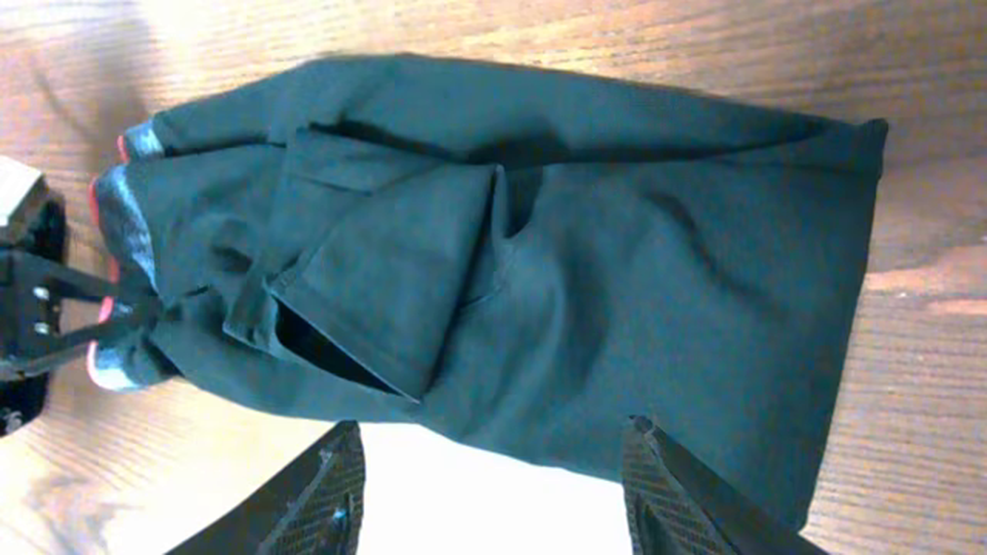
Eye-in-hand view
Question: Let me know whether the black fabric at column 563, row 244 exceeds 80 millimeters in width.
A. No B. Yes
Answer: B

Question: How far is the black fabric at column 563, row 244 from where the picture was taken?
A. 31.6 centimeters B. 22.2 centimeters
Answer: B

